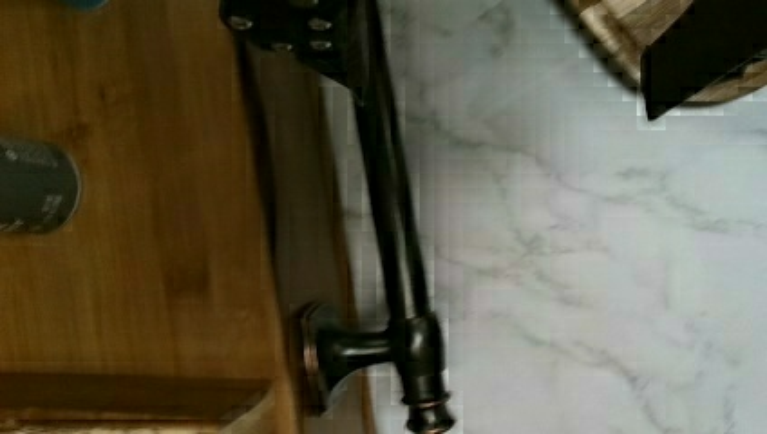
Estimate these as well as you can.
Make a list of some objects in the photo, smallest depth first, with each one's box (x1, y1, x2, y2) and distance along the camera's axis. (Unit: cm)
- gray can: [0, 137, 81, 233], 22.8 cm
- wooden drawer: [0, 0, 282, 421], 24.2 cm

